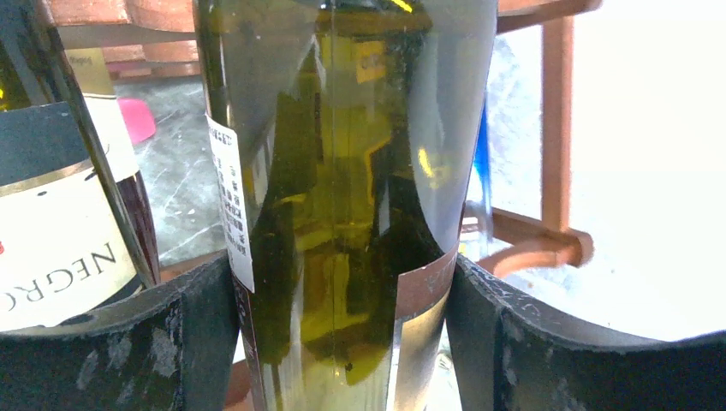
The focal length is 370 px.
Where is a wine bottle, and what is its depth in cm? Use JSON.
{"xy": [343, 80], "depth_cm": 7.1}
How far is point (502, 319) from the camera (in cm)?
7.9
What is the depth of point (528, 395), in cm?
6.7
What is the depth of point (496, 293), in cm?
9.4
